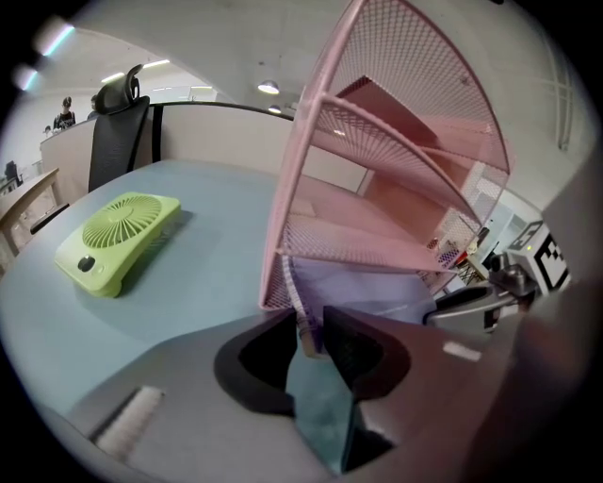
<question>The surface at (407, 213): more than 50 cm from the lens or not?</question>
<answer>no</answer>
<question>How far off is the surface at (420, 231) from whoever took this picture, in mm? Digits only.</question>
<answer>206</answer>
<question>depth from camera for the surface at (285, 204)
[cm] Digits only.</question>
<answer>7.4</answer>
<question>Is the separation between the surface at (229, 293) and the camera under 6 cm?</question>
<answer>no</answer>
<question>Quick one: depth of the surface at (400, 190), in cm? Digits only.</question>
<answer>23.8</answer>
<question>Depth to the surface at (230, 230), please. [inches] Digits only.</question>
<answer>8.0</answer>
